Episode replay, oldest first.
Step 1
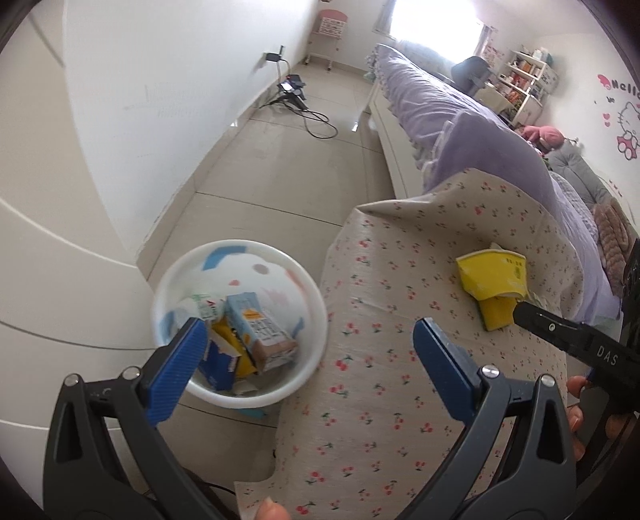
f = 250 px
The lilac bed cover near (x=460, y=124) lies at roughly 29.2 cm from the camera.
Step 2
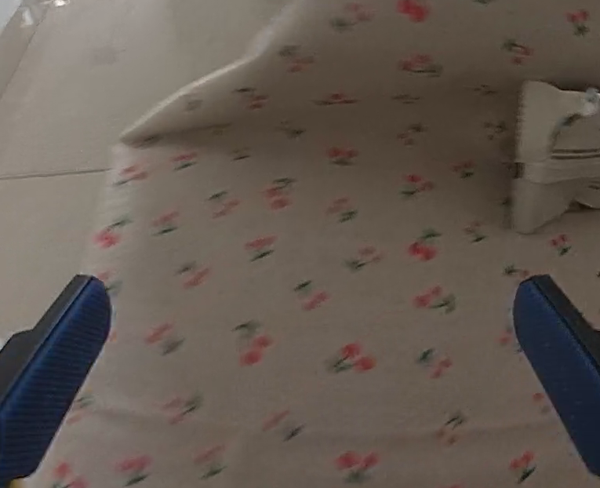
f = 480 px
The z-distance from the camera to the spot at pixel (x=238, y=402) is 18.9 cm.
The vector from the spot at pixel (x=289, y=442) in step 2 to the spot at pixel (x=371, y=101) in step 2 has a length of 16.3 cm.
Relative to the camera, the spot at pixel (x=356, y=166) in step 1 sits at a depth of 101.6 cm.
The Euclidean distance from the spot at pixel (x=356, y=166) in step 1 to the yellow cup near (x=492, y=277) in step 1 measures 85.8 cm.
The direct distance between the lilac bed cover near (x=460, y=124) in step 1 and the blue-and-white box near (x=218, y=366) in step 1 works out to 49.1 cm.
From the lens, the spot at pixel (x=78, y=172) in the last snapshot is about 66.6 cm away.
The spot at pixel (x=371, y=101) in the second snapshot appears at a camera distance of 23.0 cm.
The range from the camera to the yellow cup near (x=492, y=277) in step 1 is 26.3 cm.
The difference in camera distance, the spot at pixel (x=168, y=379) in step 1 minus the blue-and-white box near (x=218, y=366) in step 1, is -20.8 cm.
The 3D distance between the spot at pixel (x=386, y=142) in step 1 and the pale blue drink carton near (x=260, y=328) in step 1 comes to 103.9 cm.
